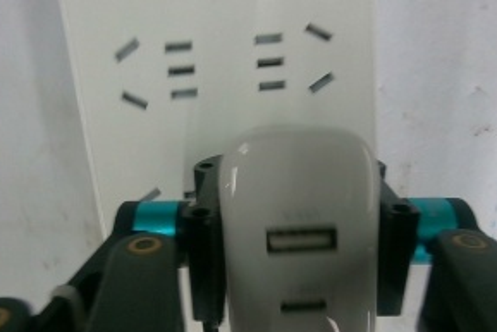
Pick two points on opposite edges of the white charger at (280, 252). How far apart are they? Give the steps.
True size ≈ 3.3 cm
Edge pixels: (226, 252), (375, 252)
Size in pixels = 375 - 226 = 149 px
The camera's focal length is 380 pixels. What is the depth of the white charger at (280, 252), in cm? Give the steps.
Distance = focal length * true size / size in pixels = 380 * 3.3 / 149 = 8.4 cm
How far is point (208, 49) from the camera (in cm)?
10.4
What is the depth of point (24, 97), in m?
0.132
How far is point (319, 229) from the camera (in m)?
0.080
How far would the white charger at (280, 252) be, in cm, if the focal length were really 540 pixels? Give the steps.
Distance = focal length * true size / size in pixels = 540 * 3.3 / 149 = 12.0 cm
